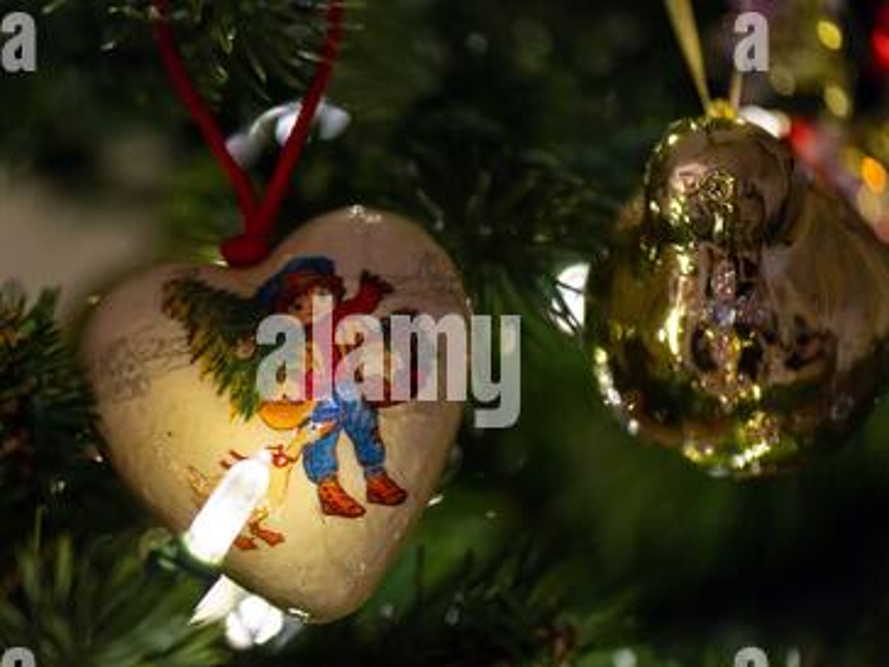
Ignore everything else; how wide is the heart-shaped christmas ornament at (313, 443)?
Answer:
7.3 cm
